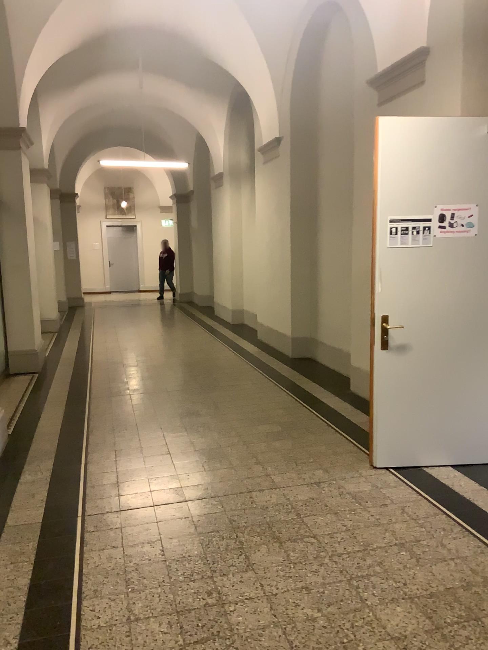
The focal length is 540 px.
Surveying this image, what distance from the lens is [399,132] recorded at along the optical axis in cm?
349

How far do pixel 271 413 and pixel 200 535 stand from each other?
2.16m

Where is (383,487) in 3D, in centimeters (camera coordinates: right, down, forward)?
(90, 108, 344)

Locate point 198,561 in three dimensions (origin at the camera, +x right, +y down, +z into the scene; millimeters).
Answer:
(-221, 1207, 2678)

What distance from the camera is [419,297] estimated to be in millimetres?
3625

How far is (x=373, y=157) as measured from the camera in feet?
11.6

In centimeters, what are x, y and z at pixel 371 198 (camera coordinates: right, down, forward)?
(85, -79, 358)

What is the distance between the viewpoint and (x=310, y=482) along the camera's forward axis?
3.55 m

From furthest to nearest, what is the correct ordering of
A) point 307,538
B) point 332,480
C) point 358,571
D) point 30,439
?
point 30,439, point 332,480, point 307,538, point 358,571

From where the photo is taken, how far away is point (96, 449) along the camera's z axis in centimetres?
415

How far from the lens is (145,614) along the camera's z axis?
91.0 inches

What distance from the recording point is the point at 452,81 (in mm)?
3887

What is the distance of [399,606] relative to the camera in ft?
7.63

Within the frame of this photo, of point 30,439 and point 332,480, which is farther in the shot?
point 30,439

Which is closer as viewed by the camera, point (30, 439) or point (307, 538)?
point (307, 538)

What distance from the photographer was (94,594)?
2447mm

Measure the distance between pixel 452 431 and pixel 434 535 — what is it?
1059 millimetres

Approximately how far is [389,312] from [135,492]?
2.03 meters

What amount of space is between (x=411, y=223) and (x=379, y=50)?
7.37ft

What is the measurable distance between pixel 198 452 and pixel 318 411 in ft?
4.46

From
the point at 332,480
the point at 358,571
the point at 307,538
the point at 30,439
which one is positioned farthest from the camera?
the point at 30,439

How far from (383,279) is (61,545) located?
98.8 inches
